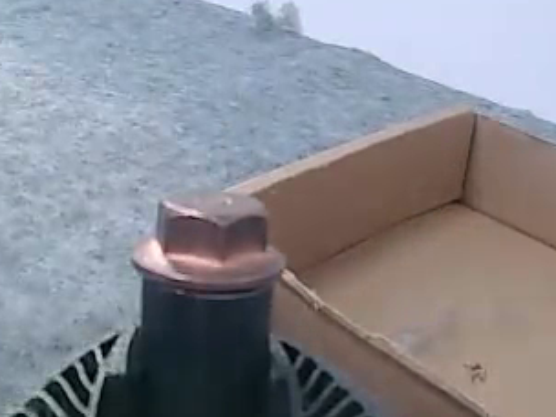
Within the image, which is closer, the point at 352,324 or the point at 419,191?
the point at 352,324

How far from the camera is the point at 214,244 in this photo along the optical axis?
10.8 centimetres

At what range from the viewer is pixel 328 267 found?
290 millimetres

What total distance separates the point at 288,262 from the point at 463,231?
3.35 inches

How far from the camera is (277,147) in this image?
0.38 meters

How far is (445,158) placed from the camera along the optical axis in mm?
322

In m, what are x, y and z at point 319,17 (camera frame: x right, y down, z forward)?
(0.026, -0.120, 0.515)

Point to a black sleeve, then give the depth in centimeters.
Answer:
(196, 384), 11.1 centimeters

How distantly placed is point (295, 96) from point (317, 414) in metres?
0.34

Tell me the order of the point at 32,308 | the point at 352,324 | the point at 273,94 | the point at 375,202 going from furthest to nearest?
the point at 273,94, the point at 375,202, the point at 32,308, the point at 352,324

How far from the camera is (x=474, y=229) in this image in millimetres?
328

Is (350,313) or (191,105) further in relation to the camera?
(191,105)

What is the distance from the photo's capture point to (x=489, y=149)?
0.33 meters

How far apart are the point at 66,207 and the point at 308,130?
13.6 cm

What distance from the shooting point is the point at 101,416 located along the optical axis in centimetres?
10.5

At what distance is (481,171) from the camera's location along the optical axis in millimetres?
333

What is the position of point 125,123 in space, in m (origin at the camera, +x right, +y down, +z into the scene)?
(-0.071, -0.040, 0.379)

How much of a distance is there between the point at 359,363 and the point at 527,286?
12.0 cm
